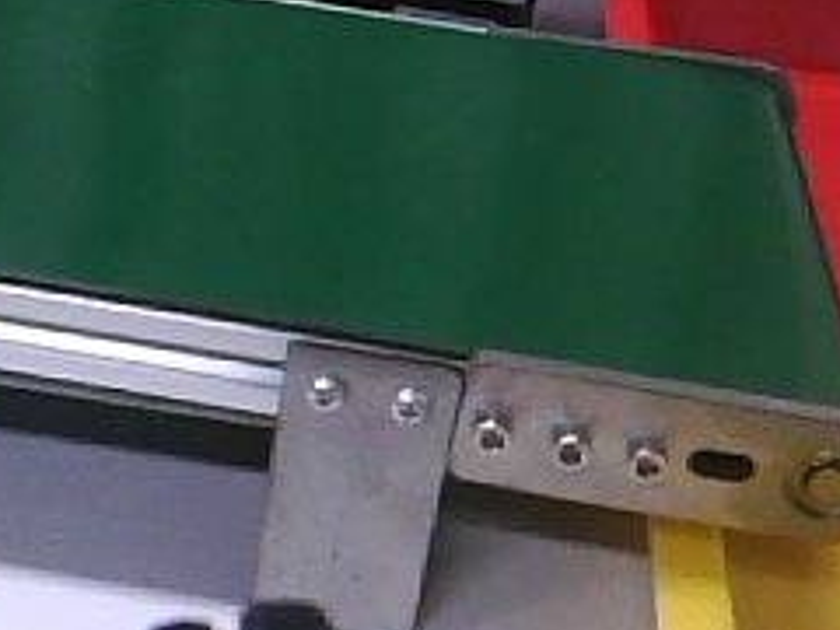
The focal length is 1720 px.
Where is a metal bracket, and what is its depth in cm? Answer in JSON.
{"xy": [365, 421], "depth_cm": 32.5}
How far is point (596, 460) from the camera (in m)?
0.318
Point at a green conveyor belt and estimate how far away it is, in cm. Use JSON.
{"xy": [281, 162], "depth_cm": 37.5}
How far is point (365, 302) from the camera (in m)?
0.330
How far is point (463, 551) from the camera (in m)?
0.378
